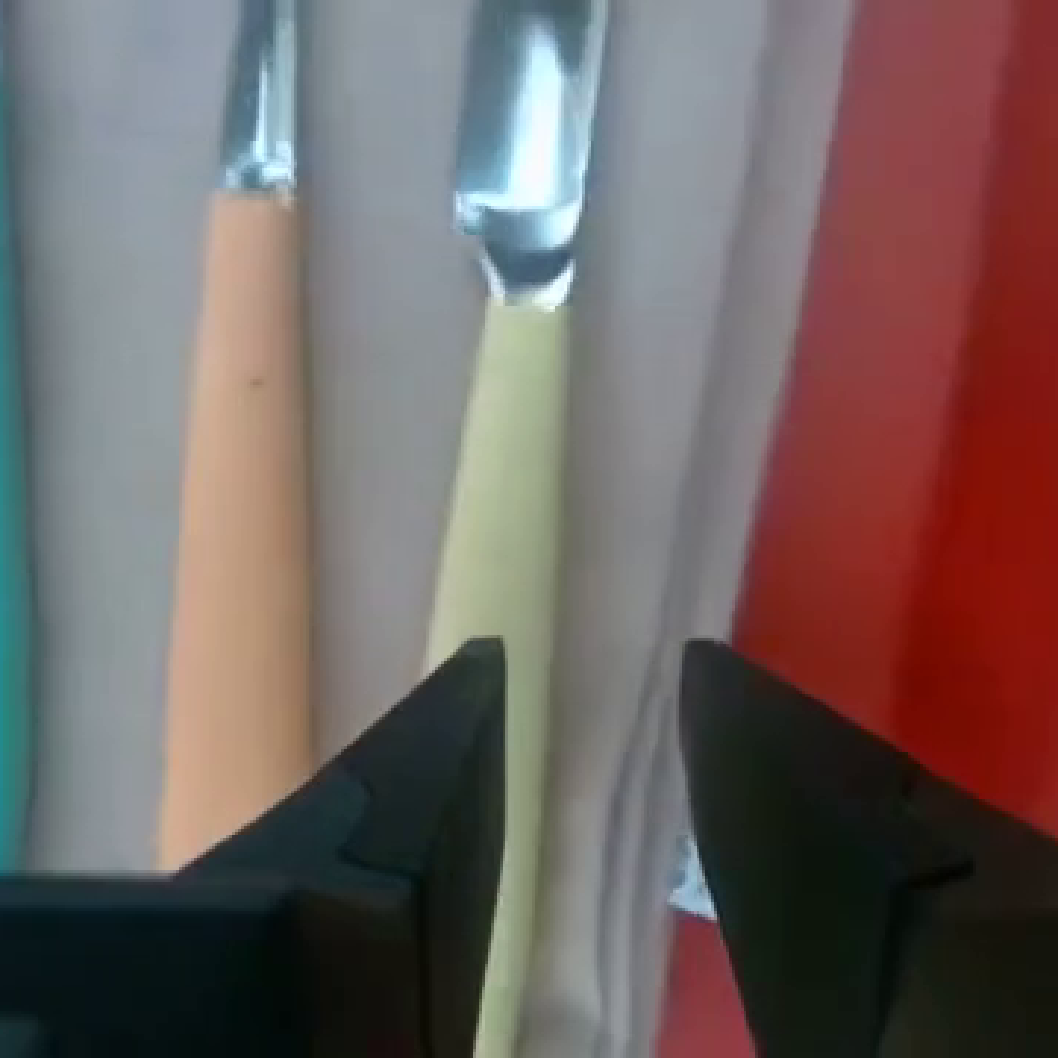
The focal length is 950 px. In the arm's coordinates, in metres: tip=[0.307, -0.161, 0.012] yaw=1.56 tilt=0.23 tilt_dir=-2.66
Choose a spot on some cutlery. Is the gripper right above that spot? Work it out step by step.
Cutlery: at (524, 445)
Spot straight below the gripper: (599, 672)
Error right in the image ~ -0.009 m
Error up in the image ~ 0.028 m
Image right, in the arm's axes = (cos(yaw), sin(yaw)) = (cos(1.56), sin(1.56)) = (0.011, 1.000)
Image up, in the arm's axes = (-sin(yaw), cos(yaw)) = (-1.000, 0.011)
Move = error right * image right + error up * image up = -0.009 * (0.011, 1.000) + 0.028 * (-1.000, 0.011) = (-0.028, -0.009) m
Target = tip + move = (0.307, -0.161) + (-0.028, -0.009) = (0.279, -0.170) m
Distance to move = sqrt((-0.028)**2 + (-0.009)**2) = 0.029 m
Lined up (within 0.02 m)? 0.029 >= 0.02, so no
